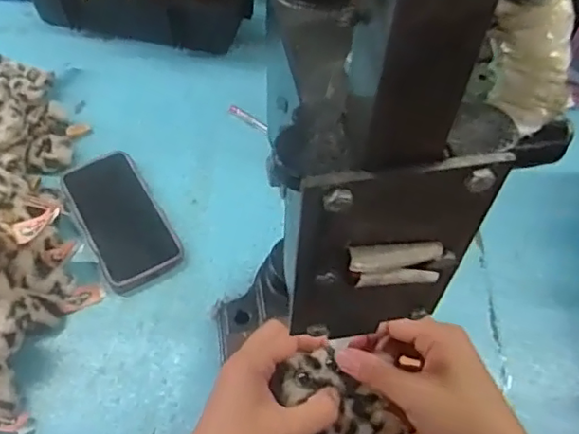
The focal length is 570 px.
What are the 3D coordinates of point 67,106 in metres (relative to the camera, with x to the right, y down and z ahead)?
(-0.275, -0.137, 0.700)

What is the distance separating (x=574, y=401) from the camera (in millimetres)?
522

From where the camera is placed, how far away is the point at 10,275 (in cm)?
52.1

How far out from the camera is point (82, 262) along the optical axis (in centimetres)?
57.9

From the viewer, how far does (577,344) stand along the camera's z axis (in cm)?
56.2

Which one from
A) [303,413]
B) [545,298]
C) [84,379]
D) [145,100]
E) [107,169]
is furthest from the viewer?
[145,100]

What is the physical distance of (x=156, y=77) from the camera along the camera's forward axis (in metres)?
0.755

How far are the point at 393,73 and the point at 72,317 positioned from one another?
0.465m

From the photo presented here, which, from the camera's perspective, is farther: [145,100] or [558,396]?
[145,100]

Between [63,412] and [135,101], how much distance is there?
0.393 m

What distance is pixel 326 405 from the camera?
1.257ft

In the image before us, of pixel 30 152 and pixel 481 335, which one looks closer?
pixel 481 335

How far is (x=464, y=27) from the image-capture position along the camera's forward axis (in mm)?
164

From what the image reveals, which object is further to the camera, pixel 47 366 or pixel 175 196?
pixel 175 196

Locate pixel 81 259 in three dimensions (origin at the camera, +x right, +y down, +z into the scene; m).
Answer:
(-0.213, 0.043, 0.581)

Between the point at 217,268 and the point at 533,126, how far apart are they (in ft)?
1.189

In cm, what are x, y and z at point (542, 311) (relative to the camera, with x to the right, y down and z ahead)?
(24.9, 9.3, 57.6)

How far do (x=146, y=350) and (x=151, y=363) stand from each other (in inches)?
0.57

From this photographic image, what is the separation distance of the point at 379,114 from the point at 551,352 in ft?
1.486

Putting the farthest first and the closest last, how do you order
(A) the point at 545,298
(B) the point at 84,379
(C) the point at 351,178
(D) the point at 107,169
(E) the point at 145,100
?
(E) the point at 145,100, (D) the point at 107,169, (A) the point at 545,298, (B) the point at 84,379, (C) the point at 351,178

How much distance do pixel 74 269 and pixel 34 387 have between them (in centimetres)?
12.1

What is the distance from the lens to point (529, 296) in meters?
0.583

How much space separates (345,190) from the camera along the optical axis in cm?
20.6
